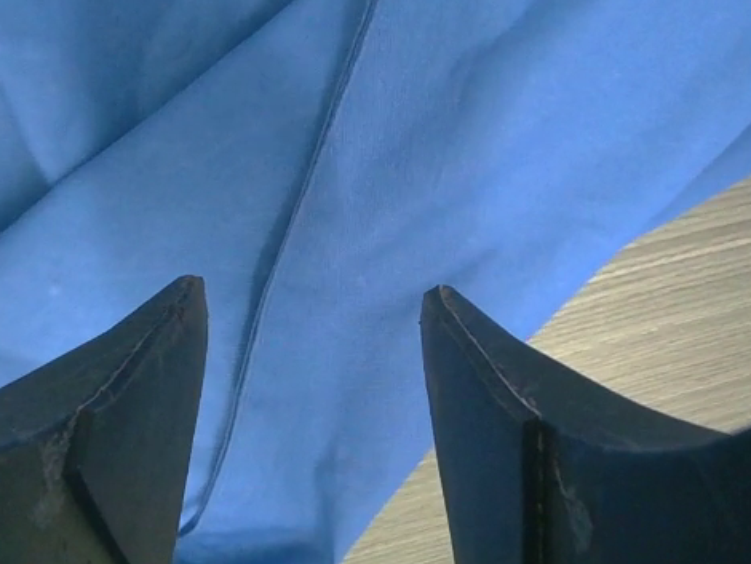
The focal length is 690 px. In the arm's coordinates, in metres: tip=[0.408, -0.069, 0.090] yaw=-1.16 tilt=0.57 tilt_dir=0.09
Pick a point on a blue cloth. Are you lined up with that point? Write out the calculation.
Blue cloth: at (336, 67)
Going straight down, the gripper lands at: (277, 220)
Error right in the picture ≈ 0.017 m
Error up in the picture ≈ 0.043 m
Picture right, in the arm's axes = (cos(yaw), sin(yaw)) = (cos(-1.16), sin(-1.16)) = (0.399, -0.917)
Picture up, in the arm's axes = (-sin(yaw), cos(yaw)) = (0.917, 0.399)
Move = error right × picture right + error up × picture up = 0.017 × (0.399, -0.917) + 0.043 × (0.917, 0.399) = (0.046, 0.002) m
New position = tip + move = (0.408, -0.069) + (0.046, 0.002) = (0.454, -0.067) m
Length of the move = √(0.046² + 0.002²) = 0.046 m
Lined up (within 0.02 m)? 0.046 ≥ 0.02, so no
